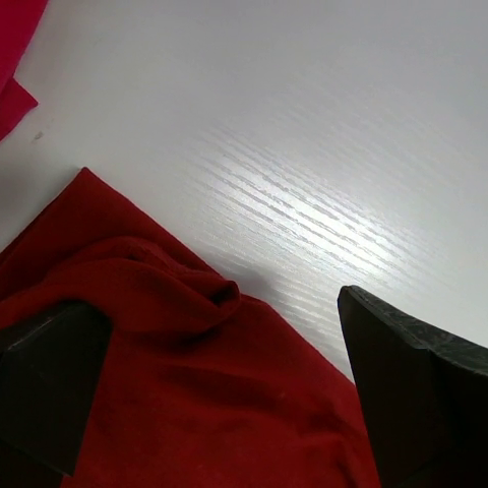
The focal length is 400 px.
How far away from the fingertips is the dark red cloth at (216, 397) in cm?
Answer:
5.5
